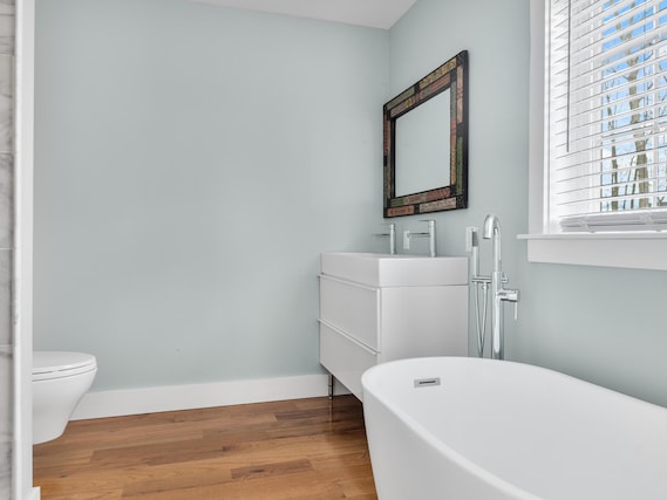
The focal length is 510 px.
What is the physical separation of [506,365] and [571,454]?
0.36 m

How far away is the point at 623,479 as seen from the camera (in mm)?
1344

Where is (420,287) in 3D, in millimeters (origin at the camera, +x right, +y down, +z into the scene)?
(396, 171, 2305)

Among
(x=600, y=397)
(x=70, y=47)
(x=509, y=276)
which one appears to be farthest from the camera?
(x=70, y=47)

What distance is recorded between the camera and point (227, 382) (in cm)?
312

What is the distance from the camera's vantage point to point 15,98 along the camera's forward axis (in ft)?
5.56

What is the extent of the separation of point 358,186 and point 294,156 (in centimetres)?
47

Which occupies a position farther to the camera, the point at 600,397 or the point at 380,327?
the point at 380,327

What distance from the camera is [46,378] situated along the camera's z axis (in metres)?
2.21

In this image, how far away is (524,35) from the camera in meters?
2.06

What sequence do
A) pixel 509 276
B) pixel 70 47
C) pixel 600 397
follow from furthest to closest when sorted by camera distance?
pixel 70 47 > pixel 509 276 > pixel 600 397

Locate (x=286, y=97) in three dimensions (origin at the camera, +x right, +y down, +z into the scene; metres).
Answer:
(-0.30, -0.97, 3.23)

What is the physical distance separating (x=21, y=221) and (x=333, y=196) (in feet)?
6.28

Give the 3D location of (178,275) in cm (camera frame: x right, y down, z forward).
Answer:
(-92, 15, 304)

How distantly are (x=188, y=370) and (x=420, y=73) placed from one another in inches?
88.1

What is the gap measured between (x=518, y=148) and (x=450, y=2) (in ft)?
3.30

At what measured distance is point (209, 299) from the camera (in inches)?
122

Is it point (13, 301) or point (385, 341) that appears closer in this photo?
point (13, 301)

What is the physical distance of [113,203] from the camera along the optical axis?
2.92 metres

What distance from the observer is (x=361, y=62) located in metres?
3.37

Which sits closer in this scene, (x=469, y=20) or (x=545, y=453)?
(x=545, y=453)

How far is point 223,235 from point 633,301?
225 cm

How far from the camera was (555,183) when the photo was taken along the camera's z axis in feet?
6.20
